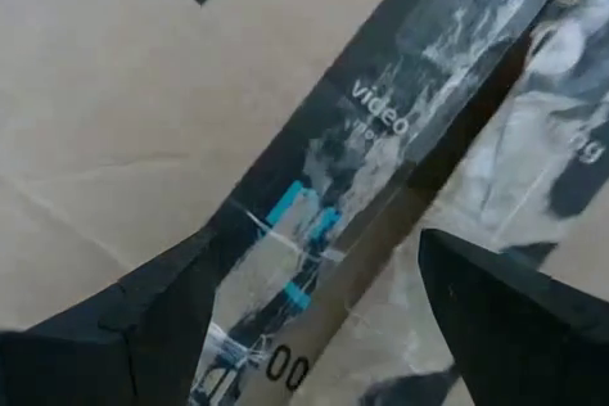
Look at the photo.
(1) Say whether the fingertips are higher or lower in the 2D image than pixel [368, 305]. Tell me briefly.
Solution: In the 2D image, the fingertips appear higher than pixel [368, 305].
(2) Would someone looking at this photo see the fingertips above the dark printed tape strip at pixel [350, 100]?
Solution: No.
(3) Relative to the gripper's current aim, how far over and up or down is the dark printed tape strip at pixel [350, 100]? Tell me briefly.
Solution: I'd say 0.7 cm to the right and 3.7 cm up.
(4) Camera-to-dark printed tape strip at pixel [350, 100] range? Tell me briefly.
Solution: Roughly 11.1 cm.
